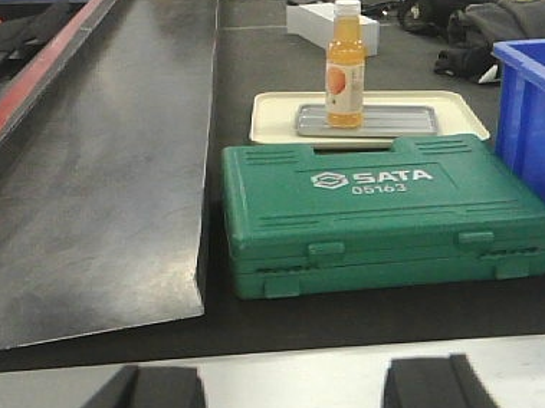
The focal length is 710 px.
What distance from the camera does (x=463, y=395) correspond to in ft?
0.328

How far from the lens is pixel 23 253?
0.781 meters

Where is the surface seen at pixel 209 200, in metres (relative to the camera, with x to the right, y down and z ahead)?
(-0.071, -0.004, 0.801)

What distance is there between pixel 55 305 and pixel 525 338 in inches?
18.38

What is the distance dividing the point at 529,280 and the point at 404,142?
0.808 ft

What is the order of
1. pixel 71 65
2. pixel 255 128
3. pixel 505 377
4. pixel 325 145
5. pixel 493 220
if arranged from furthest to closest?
pixel 71 65 → pixel 255 128 → pixel 325 145 → pixel 493 220 → pixel 505 377

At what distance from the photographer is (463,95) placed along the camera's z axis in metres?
1.341

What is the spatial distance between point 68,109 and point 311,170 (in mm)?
585

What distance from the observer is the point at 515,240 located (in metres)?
0.725

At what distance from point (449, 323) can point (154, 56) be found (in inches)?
39.68

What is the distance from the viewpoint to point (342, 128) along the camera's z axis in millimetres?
1160

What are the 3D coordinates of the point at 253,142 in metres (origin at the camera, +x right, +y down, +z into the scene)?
(-0.028, -0.094, 1.096)

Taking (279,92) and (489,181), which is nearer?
(489,181)

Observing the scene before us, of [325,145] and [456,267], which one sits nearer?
[456,267]

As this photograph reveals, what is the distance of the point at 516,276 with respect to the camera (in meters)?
0.740

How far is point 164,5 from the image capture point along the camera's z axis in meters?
2.089

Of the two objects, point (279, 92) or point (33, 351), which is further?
point (279, 92)

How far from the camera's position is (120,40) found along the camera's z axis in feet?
5.610

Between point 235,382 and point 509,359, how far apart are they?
10.60 inches

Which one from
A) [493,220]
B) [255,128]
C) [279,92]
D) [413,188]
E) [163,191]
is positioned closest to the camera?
[493,220]

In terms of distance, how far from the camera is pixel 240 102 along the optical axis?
1309 mm

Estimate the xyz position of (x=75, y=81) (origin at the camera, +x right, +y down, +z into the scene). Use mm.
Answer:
(-384, -240, 1411)

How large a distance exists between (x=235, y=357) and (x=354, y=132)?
0.542 metres
